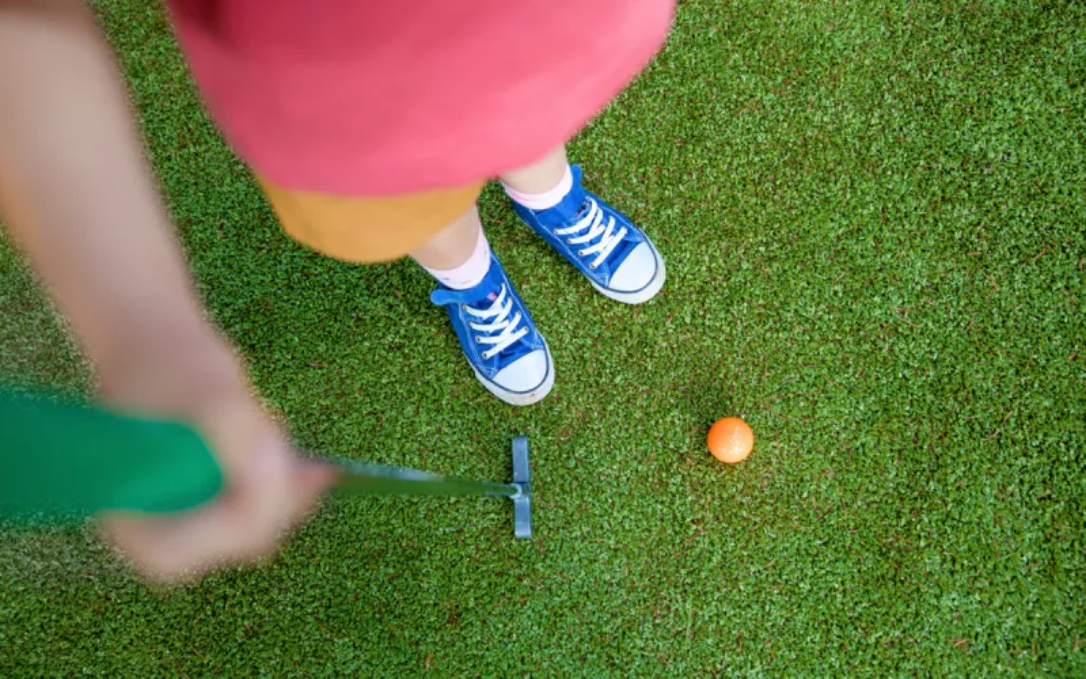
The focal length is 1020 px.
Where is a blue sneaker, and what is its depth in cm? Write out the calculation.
Location: (600, 243)
Edge pixels: (513, 201), (659, 289)
Size in the image = √((659 - 513)² + (289 - 201)²) = 170 px
Actual size ≈ 16.2 cm
Depth = focal length · actual size / size in the image = 1020 · 16.2 / 170 = 97.2 cm
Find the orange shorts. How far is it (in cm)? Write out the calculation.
Location: (368, 220)
Edge pixels: (281, 223), (477, 198)
Size in the image = √((477 - 281)² + (223 - 198)²) = 198 px
Actual size ≈ 12.6 cm
Depth = focal length · actual size / size in the image = 1020 · 12.6 / 198 = 64.9 cm
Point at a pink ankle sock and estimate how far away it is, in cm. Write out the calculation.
Location: (543, 197)
Edge pixels: (515, 200), (572, 186)
Size in the image = √((572 - 515)² + (200 - 186)²) = 59 px
Actual size ≈ 5.3 cm
Depth = focal length · actual size / size in the image = 1020 · 5.3 / 59 = 91.6 cm
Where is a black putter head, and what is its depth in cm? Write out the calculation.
Location: (523, 489)
Edge pixels: (520, 436), (523, 539)
Size in the image = √((523 - 520)² + (539 - 436)²) = 103 px
Actual size ≈ 9.5 cm
Depth = focal length · actual size / size in the image = 1020 · 9.5 / 103 = 94.1 cm
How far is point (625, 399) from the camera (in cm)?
97.4
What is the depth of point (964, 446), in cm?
94.6
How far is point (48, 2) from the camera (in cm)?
51.0
